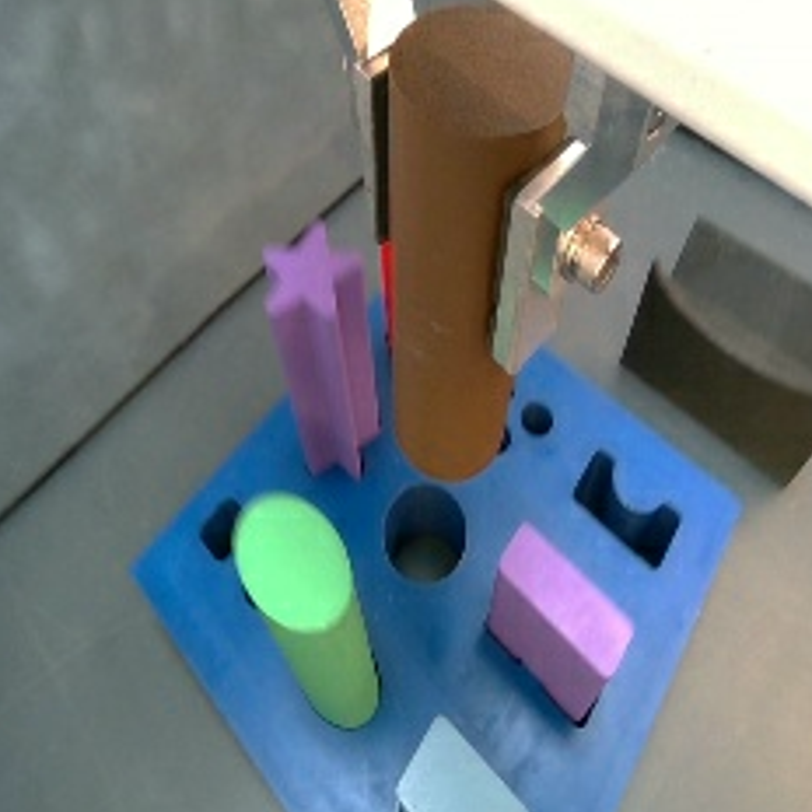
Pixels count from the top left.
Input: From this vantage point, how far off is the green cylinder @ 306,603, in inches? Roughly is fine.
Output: 7 inches
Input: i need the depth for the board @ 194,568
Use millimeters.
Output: 278 millimeters
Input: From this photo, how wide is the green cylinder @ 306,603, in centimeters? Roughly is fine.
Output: 3 centimeters
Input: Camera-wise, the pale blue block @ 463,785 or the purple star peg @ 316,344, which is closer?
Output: the pale blue block
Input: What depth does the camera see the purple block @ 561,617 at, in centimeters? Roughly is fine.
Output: 21 centimeters
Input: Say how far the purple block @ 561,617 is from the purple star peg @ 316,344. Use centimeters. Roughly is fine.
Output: 13 centimeters
